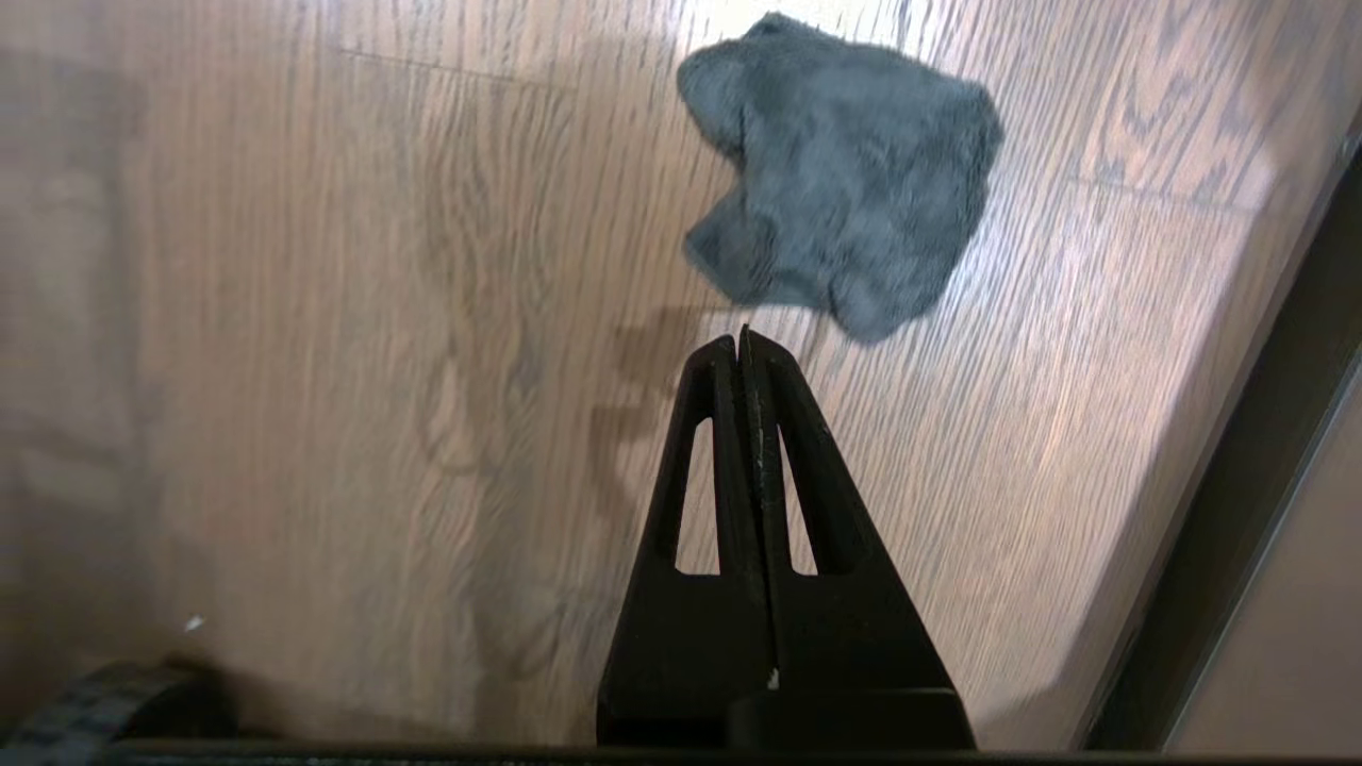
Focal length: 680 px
width of the cloth at (x=841, y=171) (cm): 13.7
